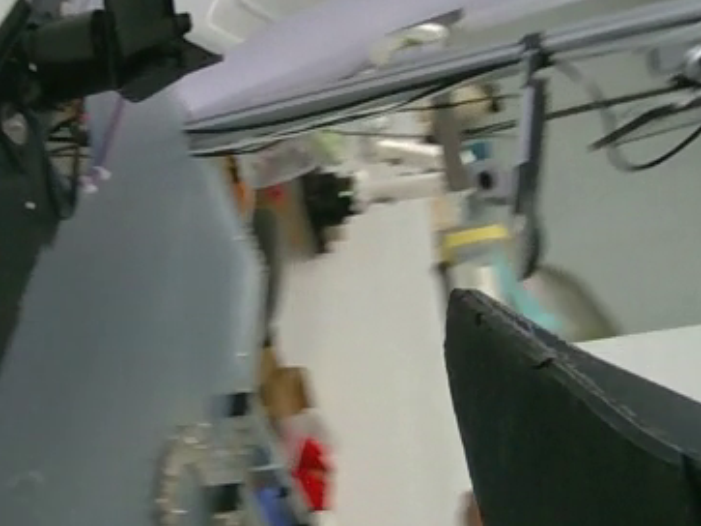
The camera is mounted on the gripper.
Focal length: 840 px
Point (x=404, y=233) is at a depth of 3.2 m.
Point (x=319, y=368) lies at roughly 2.9 m from the camera.
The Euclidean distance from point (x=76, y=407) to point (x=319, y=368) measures 2.3 m.
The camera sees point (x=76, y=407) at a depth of 0.6 m.
